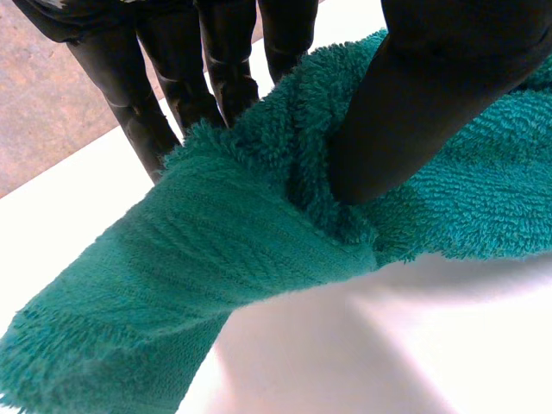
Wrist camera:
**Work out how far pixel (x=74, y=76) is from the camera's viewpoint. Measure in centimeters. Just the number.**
59.1

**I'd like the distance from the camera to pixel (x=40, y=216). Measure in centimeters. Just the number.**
44.9

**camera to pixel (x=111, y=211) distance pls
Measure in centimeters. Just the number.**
36.7

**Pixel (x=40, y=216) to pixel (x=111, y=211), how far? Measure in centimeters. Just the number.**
15.9

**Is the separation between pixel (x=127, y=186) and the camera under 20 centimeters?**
No

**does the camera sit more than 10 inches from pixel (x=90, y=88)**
Yes

